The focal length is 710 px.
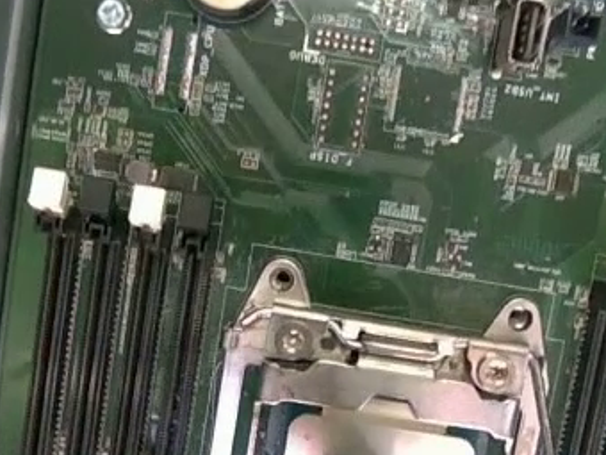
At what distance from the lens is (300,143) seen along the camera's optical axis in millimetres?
163

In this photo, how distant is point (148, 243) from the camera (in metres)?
0.154

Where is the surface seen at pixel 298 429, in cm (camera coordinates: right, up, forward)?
(-0.1, -4.6, 15.8)

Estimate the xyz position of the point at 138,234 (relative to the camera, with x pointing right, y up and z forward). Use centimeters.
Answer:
(-3.5, -0.2, 15.2)

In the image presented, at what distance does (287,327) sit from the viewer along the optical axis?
159 millimetres

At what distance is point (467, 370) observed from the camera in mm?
159

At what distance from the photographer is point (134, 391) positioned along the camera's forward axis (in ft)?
0.540

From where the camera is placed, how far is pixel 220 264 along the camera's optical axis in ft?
0.538

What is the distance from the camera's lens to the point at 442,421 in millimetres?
159

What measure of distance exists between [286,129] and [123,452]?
0.085 m

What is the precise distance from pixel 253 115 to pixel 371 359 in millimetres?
62

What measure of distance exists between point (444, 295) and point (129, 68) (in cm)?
8.9

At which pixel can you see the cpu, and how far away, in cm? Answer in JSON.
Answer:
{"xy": [352, 454], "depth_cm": 15.9}

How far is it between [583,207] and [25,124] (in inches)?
5.14

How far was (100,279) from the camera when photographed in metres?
0.162
